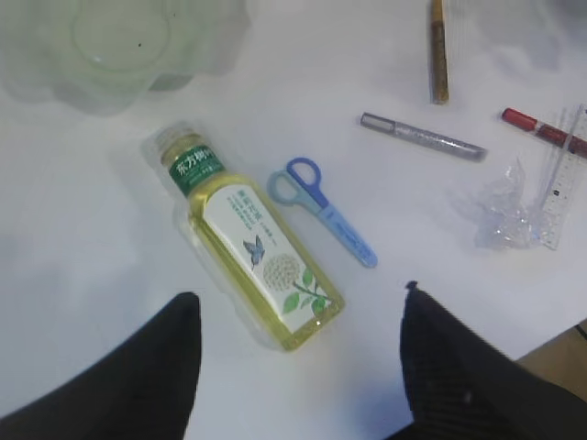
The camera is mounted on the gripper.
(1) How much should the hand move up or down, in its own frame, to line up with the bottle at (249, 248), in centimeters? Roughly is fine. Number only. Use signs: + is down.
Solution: 8
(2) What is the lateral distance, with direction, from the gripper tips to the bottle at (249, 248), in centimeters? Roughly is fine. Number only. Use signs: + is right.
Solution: -4
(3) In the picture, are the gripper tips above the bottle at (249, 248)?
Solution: no
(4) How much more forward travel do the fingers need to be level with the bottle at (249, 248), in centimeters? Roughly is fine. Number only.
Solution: 20
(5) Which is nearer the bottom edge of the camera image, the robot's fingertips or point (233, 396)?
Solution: point (233, 396)
